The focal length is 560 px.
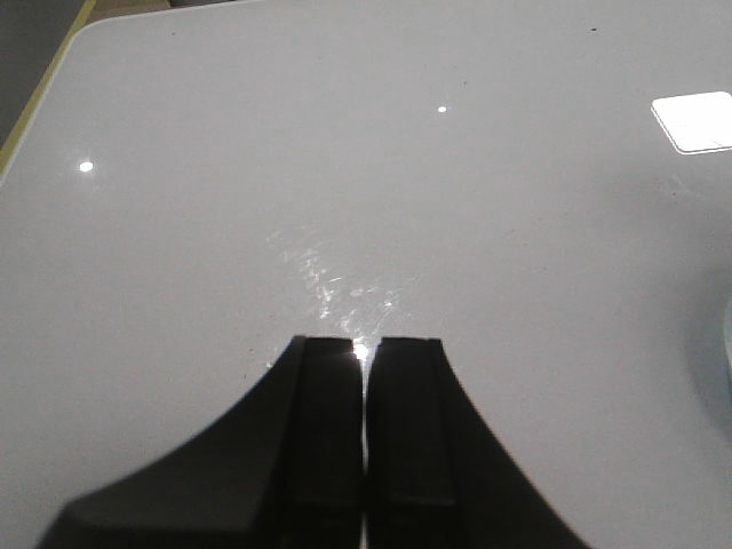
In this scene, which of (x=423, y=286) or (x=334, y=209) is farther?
(x=334, y=209)

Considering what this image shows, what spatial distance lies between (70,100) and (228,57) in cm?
18.4

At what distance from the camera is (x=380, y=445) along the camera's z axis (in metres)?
0.083

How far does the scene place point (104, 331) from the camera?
1.402 ft

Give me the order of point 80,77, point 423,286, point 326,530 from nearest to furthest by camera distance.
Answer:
point 326,530, point 423,286, point 80,77

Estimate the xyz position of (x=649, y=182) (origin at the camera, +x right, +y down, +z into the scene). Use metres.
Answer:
(0.231, -0.055, 0.462)

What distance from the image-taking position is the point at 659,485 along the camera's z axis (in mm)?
315

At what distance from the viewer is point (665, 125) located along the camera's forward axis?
505 mm

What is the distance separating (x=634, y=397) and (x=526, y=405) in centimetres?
6.5

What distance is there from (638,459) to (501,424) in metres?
0.077

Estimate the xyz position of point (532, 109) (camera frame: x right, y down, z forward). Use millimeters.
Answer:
(159, -134, 541)

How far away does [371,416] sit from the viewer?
0.094 m

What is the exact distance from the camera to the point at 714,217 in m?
0.431

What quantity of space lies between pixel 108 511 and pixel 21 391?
409 mm

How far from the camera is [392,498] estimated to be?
0.238 ft

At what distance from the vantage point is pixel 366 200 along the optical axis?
48.7cm

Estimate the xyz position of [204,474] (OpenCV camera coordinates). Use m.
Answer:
(-0.020, 0.028, 0.070)

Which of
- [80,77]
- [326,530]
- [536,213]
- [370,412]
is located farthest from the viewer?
[80,77]

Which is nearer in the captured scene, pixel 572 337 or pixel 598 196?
pixel 572 337

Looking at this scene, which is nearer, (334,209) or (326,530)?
(326,530)

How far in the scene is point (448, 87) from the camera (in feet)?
1.902

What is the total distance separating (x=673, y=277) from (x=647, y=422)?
116mm

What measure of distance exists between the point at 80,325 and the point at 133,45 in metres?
0.427
